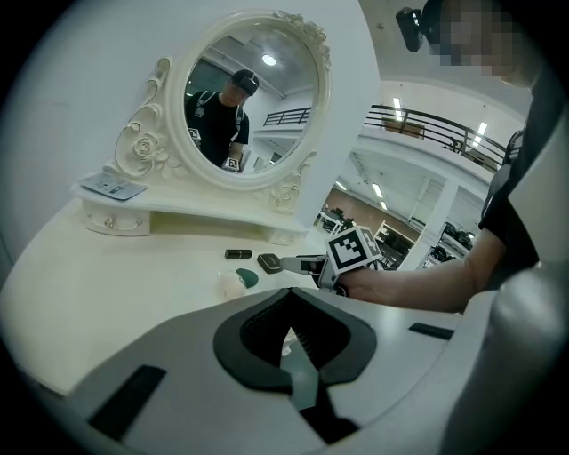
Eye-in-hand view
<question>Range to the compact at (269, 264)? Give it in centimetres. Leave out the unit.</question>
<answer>36.8</answer>
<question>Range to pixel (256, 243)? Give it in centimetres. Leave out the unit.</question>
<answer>47.9</answer>
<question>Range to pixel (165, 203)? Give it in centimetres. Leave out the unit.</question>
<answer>24.8</answer>
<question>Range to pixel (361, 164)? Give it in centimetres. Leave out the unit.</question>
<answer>326.9</answer>
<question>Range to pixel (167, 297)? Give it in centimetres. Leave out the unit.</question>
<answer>16.8</answer>
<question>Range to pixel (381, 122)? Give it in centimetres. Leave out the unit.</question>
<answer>212.2</answer>
